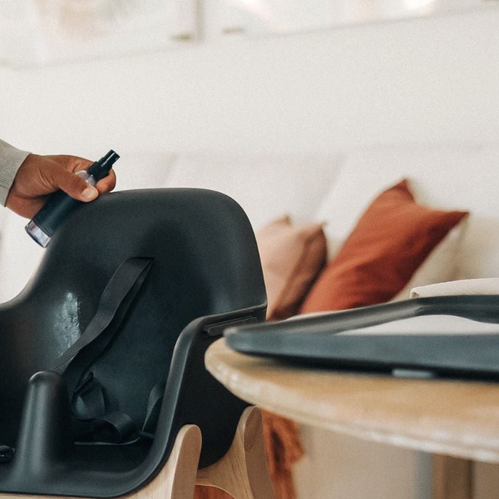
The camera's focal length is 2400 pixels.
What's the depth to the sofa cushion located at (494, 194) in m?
4.90
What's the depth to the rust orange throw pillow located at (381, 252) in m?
4.74
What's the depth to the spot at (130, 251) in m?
2.89
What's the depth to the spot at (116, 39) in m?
6.44
